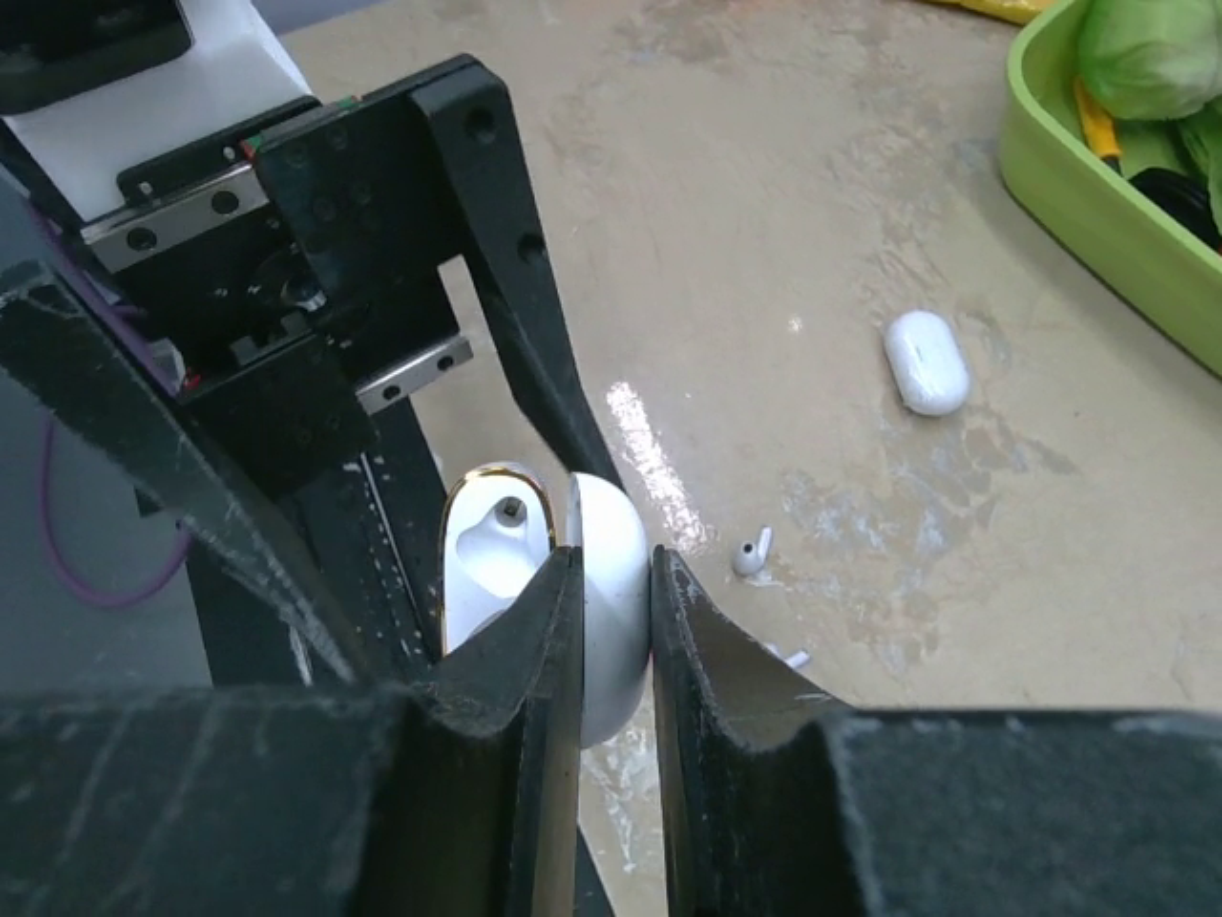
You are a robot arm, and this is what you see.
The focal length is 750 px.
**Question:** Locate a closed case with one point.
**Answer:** (927, 363)

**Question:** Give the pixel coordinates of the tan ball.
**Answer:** No tan ball in view, so I can't say.

